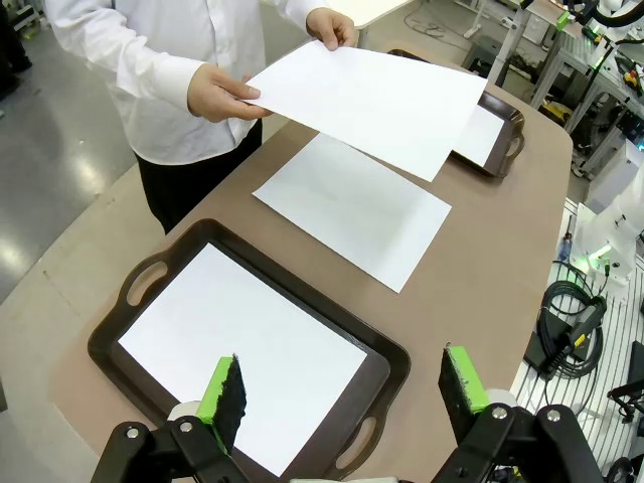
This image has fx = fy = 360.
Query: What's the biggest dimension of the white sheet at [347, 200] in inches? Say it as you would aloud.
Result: eleven inches
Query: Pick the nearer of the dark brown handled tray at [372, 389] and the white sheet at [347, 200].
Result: the dark brown handled tray
